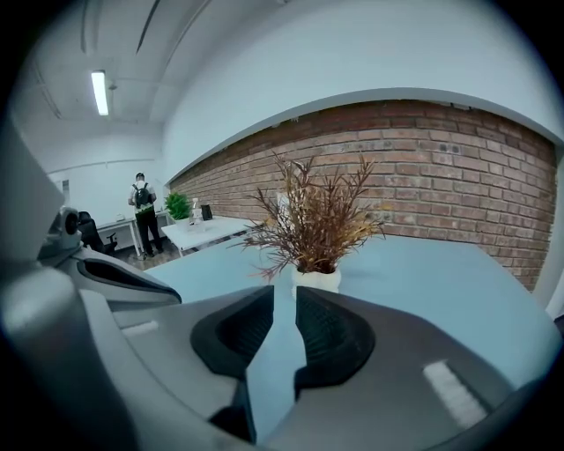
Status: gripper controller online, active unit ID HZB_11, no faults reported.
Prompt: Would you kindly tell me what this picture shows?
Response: It shows a wide-angle view from a gripper facing a reddish-brown plant in a white pot on a light blue table, with a brick wall behind it.

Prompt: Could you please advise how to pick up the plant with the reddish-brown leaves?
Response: Grip it gently by its pot rather than by the thin, delicate-looking leaves, and keep it upright.

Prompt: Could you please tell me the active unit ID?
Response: HZB_11

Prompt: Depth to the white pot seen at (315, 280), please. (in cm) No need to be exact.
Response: Approximately 21 cm

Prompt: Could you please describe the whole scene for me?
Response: This is an indoor room with white walls, a section of exposed brick and a lit ceiling light. A gripper points towards a potted plant on a pale blue surface in the foreground. Further back on the left, a person stands near a white table, a green plant and a dark chair.

